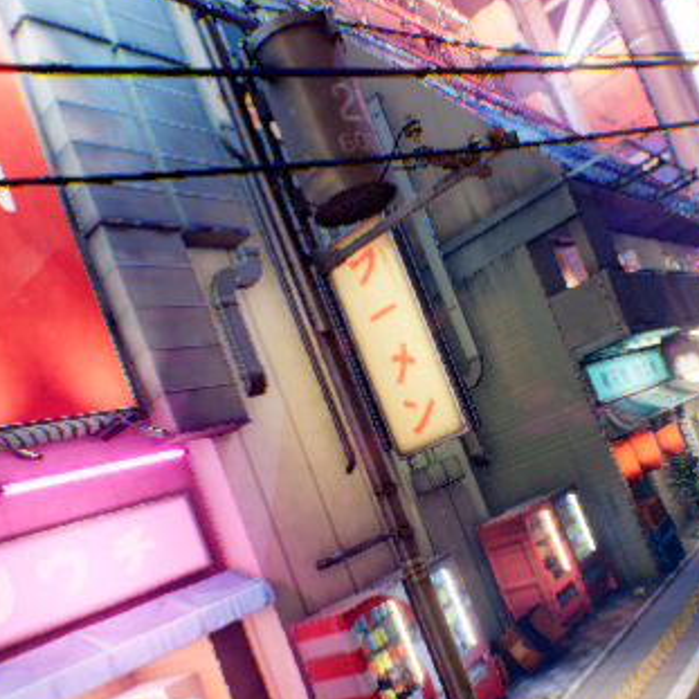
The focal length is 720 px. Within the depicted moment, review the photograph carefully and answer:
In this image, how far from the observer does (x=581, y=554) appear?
12150 mm

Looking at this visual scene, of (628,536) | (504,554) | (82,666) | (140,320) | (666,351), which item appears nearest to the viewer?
(82,666)

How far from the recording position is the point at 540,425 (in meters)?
13.3

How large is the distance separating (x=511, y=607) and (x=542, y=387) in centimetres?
416

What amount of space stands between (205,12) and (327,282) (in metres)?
4.70

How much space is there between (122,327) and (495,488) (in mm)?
8303

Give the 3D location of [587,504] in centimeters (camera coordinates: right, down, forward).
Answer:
(447, 292, 1272)

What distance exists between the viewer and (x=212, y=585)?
8.32 m

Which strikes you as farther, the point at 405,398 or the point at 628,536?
the point at 628,536

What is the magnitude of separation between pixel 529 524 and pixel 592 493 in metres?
1.97

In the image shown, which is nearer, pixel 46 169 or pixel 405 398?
pixel 46 169

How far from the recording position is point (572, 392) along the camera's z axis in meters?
12.8

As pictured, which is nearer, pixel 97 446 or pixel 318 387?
pixel 97 446

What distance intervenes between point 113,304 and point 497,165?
7.91m

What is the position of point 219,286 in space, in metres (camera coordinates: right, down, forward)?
(-1.62, -0.75, 9.79)

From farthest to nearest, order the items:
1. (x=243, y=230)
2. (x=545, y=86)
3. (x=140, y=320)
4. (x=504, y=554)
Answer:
(x=545, y=86), (x=504, y=554), (x=243, y=230), (x=140, y=320)

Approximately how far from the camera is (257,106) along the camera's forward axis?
7213 millimetres

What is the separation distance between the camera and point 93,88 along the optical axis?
30.6 feet

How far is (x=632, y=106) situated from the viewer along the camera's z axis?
31.6m

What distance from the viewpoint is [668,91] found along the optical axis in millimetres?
31544

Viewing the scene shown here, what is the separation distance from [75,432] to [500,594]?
709 centimetres

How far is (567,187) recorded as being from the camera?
41.7 ft

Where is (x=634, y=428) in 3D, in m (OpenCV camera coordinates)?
(5.09, 1.42, 12.15)
